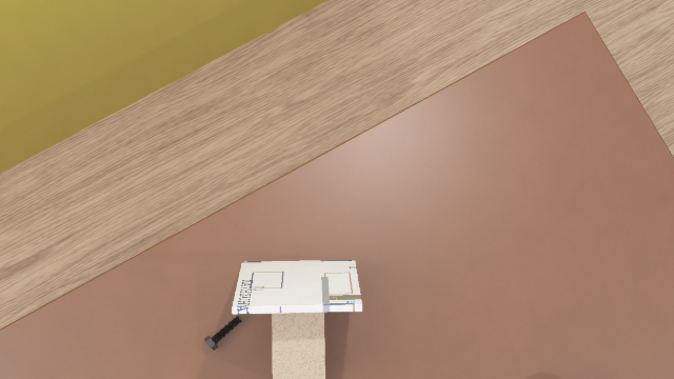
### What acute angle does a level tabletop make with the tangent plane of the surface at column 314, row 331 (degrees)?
About 0°

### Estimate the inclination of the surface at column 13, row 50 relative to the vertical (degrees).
About 0°

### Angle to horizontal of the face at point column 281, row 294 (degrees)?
About 69°

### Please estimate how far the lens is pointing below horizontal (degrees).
About 82°

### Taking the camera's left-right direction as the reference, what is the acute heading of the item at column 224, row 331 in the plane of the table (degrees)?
About 41°

